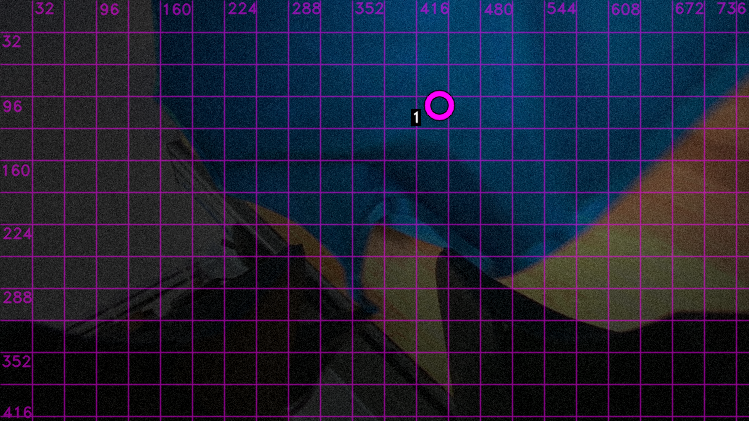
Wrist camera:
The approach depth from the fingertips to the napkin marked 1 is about 9.7 cm.
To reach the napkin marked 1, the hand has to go right.
